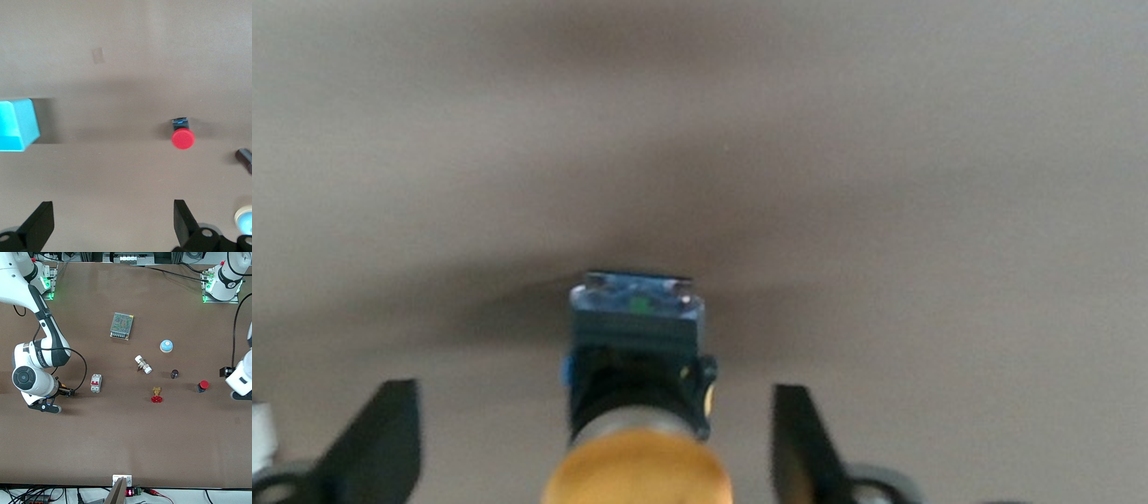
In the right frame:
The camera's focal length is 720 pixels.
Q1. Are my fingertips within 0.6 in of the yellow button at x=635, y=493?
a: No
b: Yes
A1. a

